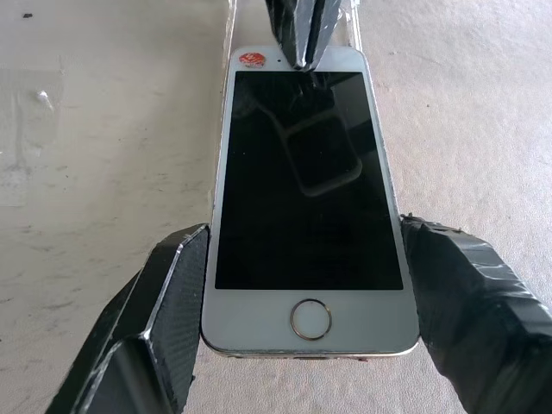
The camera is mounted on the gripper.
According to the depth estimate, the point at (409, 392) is 0.10 meters from the camera.
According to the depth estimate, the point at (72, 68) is 0.14 meters from the camera.
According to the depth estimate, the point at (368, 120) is 0.12 meters from the camera.
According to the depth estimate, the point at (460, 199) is 0.14 meters from the camera.
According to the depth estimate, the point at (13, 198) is 0.11 meters from the camera.
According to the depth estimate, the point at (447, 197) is 0.13 meters from the camera.
